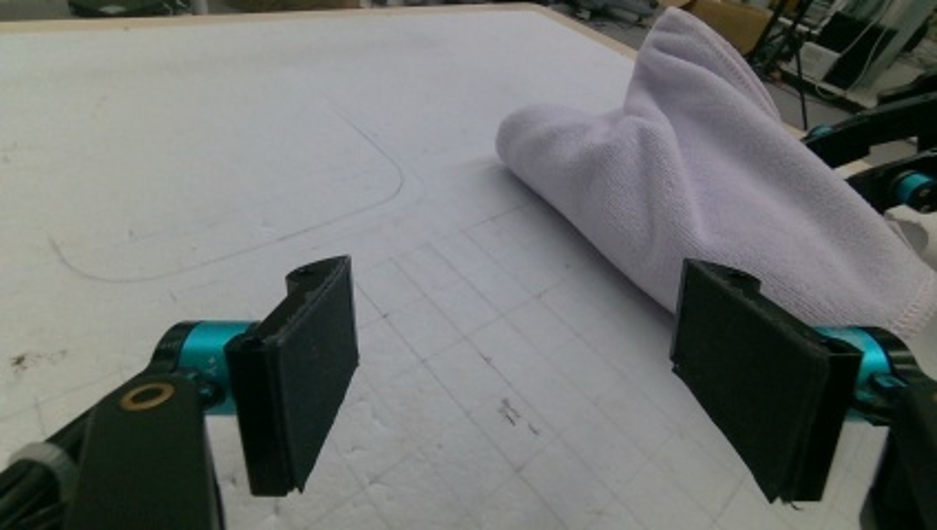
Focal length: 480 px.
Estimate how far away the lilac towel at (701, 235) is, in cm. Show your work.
Real span ≈ 8.4 cm
Opposite edges: (646, 291), (796, 141)
Span in pixels = sqrt((796 - 646)^2 + (291 - 141)^2) = 212 px
Distance = focal length * real span / span in pixels = 480 * 8.4 / 212 = 19.0 cm
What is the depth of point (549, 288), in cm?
20.7
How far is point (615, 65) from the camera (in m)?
0.452
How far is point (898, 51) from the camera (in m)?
2.696
